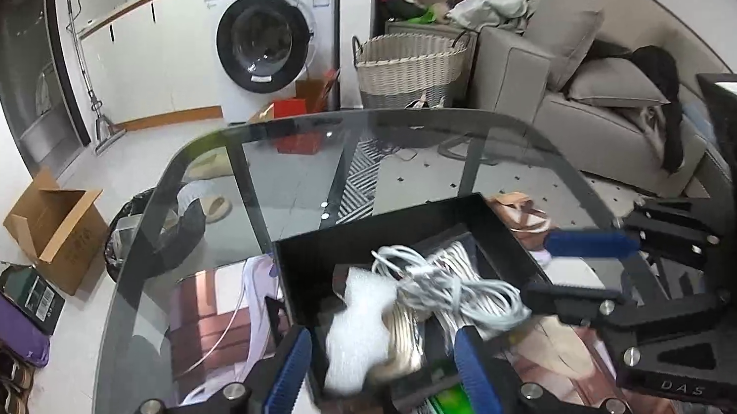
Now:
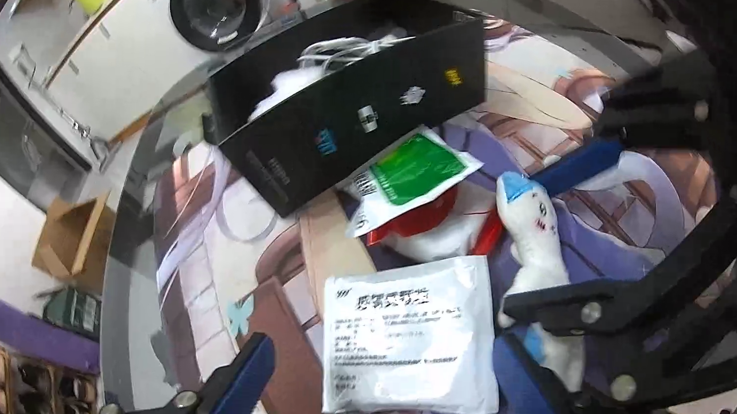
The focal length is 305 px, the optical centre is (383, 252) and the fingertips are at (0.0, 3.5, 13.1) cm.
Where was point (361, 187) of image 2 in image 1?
out of view
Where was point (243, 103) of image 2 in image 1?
[304, 283]
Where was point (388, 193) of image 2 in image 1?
out of view
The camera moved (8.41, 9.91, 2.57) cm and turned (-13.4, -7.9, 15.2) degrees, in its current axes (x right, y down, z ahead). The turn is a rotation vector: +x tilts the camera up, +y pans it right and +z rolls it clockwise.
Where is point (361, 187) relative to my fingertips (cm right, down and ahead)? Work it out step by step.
Match in image 1: out of view, so can't triangulate
Estimated depth ~ 15.0 cm
Right of the camera = (x - centre x) * depth / focal length = (361 - 383) * 15.0 / 305 = -1.1 cm
Down from the camera = (y - centre y) * depth / focal length = (187 - 252) * 15.0 / 305 = -3.2 cm
Offset = (right, down, depth) - fingertips = (-1.1, -3.2, 15.0) - (0.0, 3.5, 13.1) = (-1.1, -6.7, 1.9) cm
Between the fingers? no
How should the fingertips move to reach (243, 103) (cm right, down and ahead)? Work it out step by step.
Match in image 1: (304, 283)
Lens distortion: too large to triangulate
Estimated depth ~ 20.1 cm
Right of the camera ~ -11.0 cm
Down from the camera ~ -11.7 cm
Offset = (right, down, depth) - fingertips = (-11.0, -11.7, 20.1) - (0.0, 3.5, 13.1) = (-11.0, -15.2, 7.0) cm
Between the fingers? no
